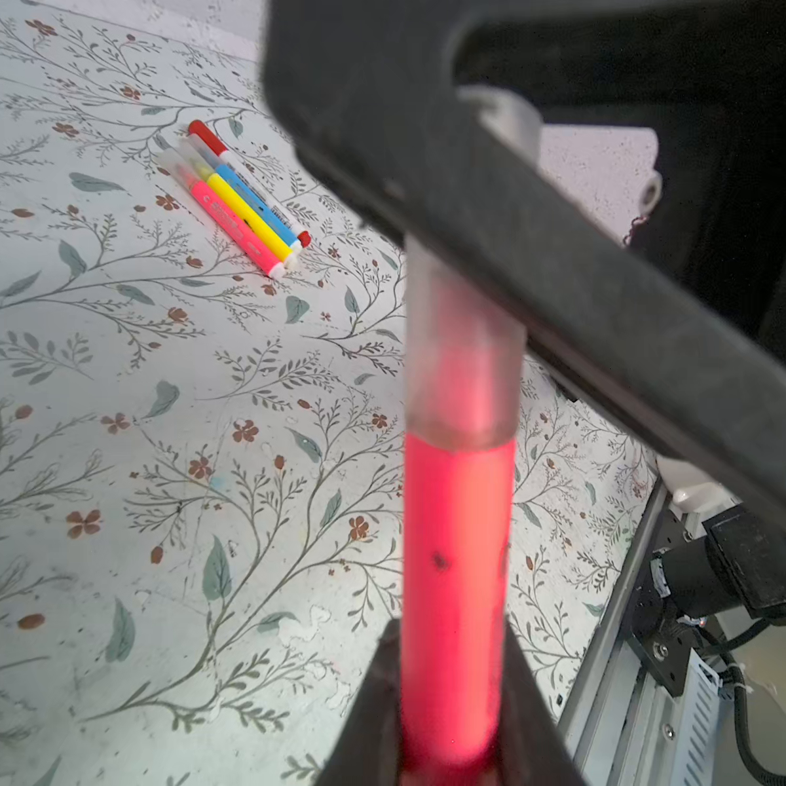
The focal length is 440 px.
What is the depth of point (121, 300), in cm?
29.0
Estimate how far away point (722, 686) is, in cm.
42.7
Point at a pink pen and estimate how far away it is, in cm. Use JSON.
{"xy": [168, 159], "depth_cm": 38.1}
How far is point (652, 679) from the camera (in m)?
0.381
